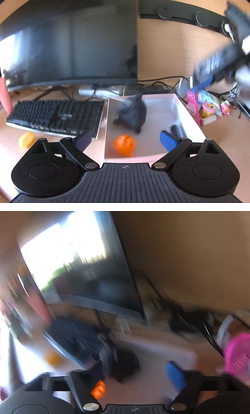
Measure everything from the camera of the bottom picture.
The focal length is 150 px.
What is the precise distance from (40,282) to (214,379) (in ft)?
2.57

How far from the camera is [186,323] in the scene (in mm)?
340

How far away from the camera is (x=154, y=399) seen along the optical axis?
0.26 m

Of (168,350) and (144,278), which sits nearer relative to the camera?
(168,350)

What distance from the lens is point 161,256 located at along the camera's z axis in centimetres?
33.0

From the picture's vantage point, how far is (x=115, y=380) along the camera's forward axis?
326 millimetres

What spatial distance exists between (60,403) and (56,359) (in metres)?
0.50

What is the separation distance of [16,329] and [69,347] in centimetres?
59.1

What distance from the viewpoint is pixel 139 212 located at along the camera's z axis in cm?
27.8

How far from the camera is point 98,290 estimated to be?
37.4 cm

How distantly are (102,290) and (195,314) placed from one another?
0.24 metres

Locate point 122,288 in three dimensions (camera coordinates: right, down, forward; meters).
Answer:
(-0.006, -0.049, 0.305)

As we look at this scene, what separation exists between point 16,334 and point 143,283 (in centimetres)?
82.2

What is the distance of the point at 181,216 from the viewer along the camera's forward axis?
0.23 m

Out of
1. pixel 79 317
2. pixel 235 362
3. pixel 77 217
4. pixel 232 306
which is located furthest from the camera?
pixel 79 317

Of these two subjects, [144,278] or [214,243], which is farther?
[144,278]

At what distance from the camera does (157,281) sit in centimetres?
39.6

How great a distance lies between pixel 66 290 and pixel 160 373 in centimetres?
43.1

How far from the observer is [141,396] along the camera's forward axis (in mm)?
276

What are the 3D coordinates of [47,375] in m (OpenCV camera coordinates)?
(-0.050, 0.038, 0.078)

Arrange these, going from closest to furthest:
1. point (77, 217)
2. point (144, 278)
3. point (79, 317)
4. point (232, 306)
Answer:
1. point (77, 217)
2. point (232, 306)
3. point (144, 278)
4. point (79, 317)

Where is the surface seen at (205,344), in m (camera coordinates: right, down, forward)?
(0.191, 0.072, 0.309)

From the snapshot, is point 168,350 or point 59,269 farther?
point 59,269
